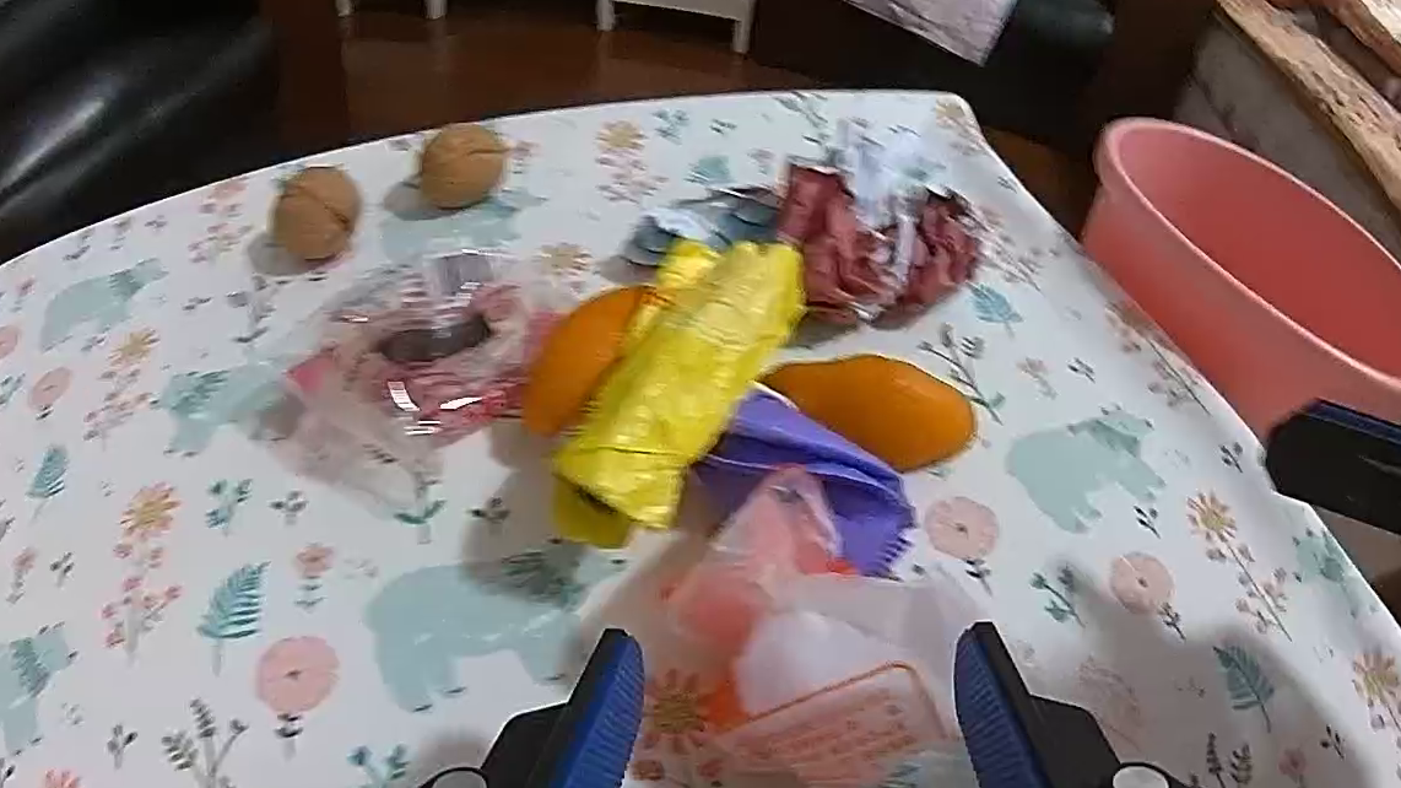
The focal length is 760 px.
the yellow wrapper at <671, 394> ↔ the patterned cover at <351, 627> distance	3.9 inches
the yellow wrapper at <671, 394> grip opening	1.2 inches
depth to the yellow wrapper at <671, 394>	6.6 inches
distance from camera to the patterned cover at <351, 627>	6.3 inches
